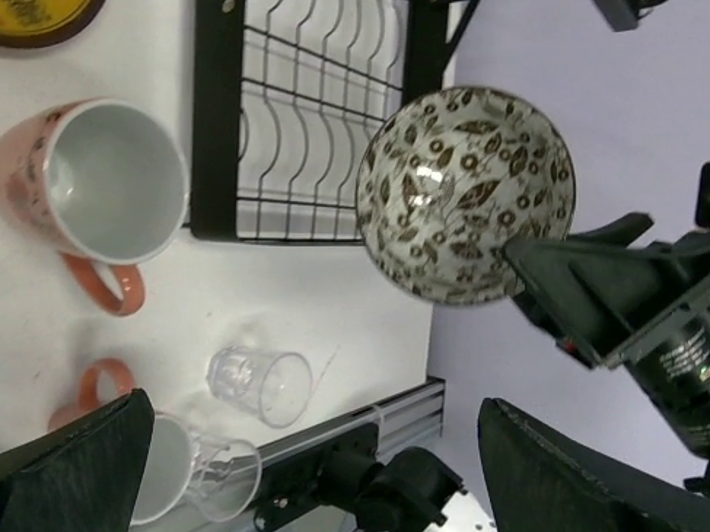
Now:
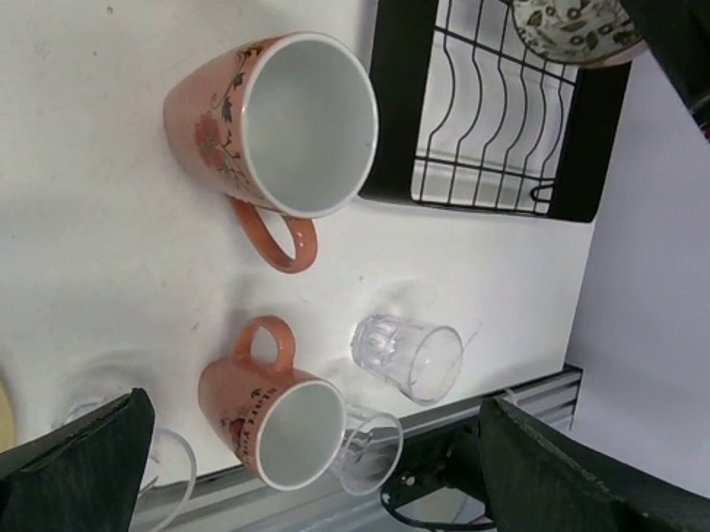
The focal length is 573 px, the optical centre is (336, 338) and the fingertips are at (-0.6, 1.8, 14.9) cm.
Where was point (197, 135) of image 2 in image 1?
[9, 193]
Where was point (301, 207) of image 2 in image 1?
[118, 255]
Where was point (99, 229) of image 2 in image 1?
out of view
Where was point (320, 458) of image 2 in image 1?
[171, 490]
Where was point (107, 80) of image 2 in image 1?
out of view
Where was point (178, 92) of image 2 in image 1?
out of view
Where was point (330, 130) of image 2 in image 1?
[145, 182]
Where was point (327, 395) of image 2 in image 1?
[172, 429]
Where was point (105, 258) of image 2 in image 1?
out of view
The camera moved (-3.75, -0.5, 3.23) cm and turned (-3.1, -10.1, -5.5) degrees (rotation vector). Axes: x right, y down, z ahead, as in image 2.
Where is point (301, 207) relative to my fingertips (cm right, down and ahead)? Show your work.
Same point in image 1: (118, 255)
Lens distortion: small
Without the rotation = (118, 255) rotated by (3.1, 10.1, 5.5) degrees = (236, 213)
Shift in x = 236 - 301 = -65 px
Pixels from centre = 236 - 336 = -100 px
Depth = (focal length × move right - pixels from centre × move ahead) / shift = (573 × (-3.75) - (-100) × 3.23) / (-65) = (-2148.75 - (-323)) / (-65) = -1825.75 / (-65) = 28.1 cm
Right of the camera = (x - centre x) × depth / focal length = (301 - 336) × 28.1 / 573 = -1.7 cm
Down from the camera = (y - centre y) × depth / focal length = (207 - 338) × 28.1 / 573 = -6.4 cm
From the fingertips = (right, down, depth) - fingertips = (-1.7, -6.4, 28.1) - (-0.6, 1.8, 14.9) = (-1.1, -8.2, 13.2) cm
If I closed now, would that point be between the fingertips? no
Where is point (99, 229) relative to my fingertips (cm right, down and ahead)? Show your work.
Same point in image 1: out of view, so can't triangulate
Estimated depth ≈ 31.0 cm
Right of the camera = (x - centre x) × depth / focal length = (99 - 336) × 31.0 / 573 = -12.8 cm
Down from the camera = (y - centre y) × depth / focal length = (229 - 338) × 31.0 / 573 = -5.9 cm
From the fingertips = (right, down, depth) - fingertips = (-12.8, -5.9, 31.0) - (-0.6, 1.8, 14.9) = (-12.2, -7.7, 16.1) cm
If I closed now, would that point be between the fingertips? no
